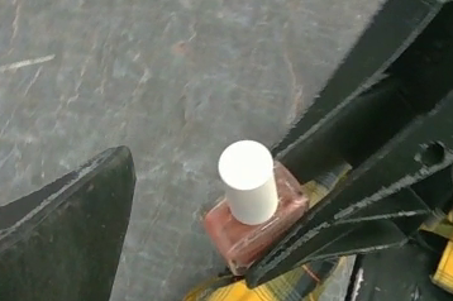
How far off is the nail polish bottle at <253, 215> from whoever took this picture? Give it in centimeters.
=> 17.2 cm
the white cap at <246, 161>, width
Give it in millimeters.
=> 14 mm
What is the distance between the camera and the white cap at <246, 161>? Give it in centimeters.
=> 15.8 cm
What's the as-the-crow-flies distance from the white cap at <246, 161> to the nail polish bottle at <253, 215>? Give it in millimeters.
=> 24 mm
